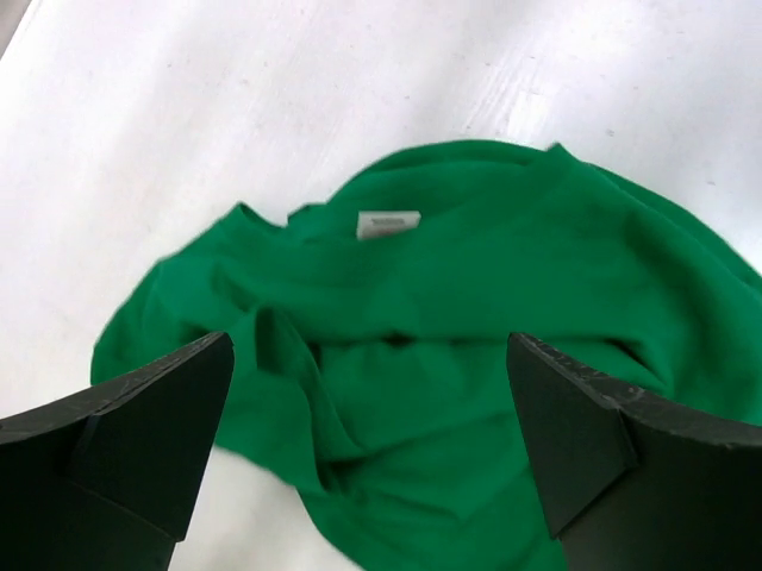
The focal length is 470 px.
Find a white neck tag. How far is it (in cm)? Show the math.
Position in the image: (388, 224)
Edge pixels: (357, 225), (417, 225)
Span in the image = 417 - 357 = 60 px
True span ≈ 3.5 cm
Depth = focal length * true span / span in the image = 470 * 3.5 / 60 = 27.4 cm
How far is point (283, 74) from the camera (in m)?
0.331
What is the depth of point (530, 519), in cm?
25.8
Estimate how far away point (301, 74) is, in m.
0.328
